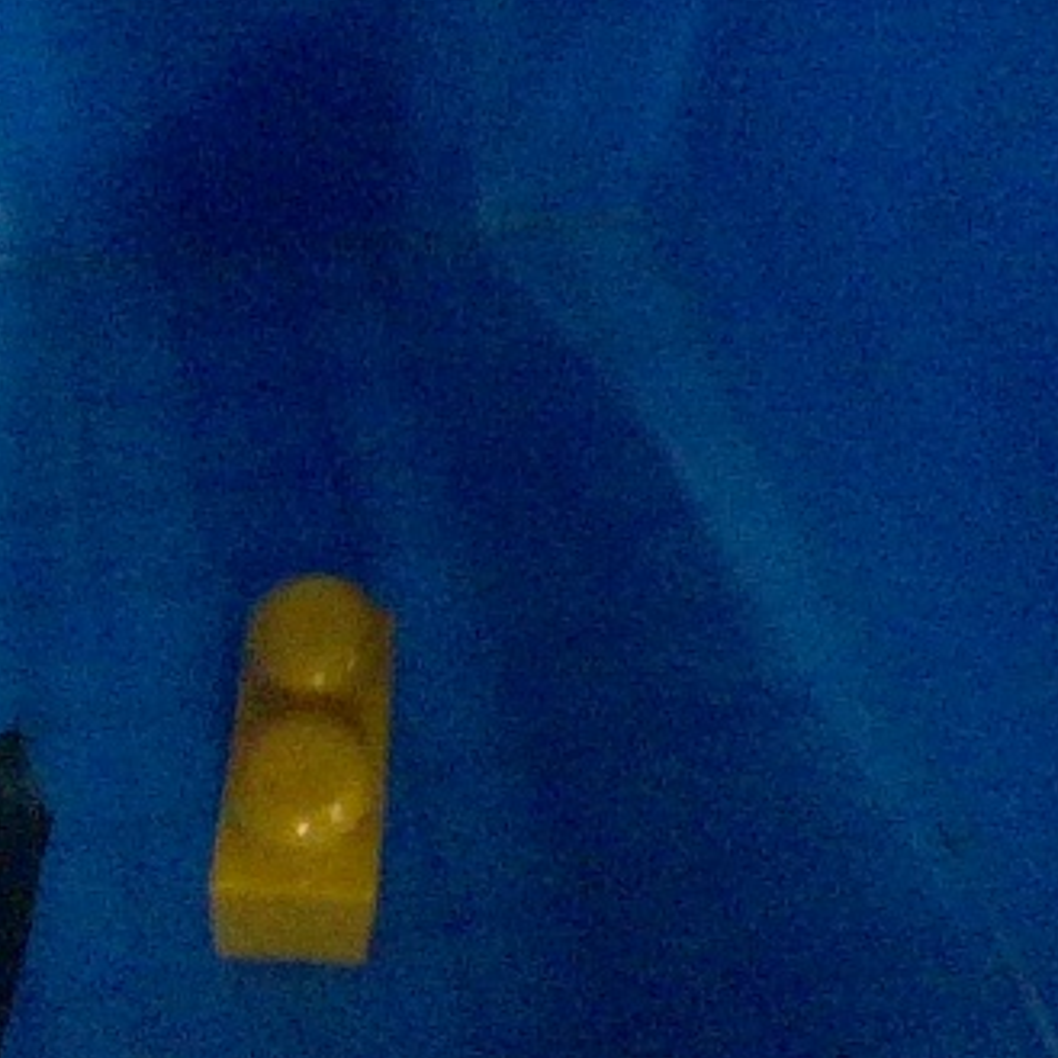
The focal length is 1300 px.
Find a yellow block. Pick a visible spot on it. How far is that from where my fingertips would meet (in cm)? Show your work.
Where the fingertips would meet: pixel (559, 807), depth ≈ 10.0 cm
Yellow block: pixel (307, 779), depth ≈ 23.5 cm
Forward = object depth - fingertip depth = 23.5 - 10.0 = 13.5 cm
Right of the fingertips ≈ -3.4 cm
Down from the fingertips ≈ 2.6 cm
Distance = √(forward² + right² + down²) = √(13.5² + (-3.4)² + 2.6²) = 14.2 cm
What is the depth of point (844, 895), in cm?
28.8
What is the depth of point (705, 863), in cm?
29.1
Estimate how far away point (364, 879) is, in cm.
23.9
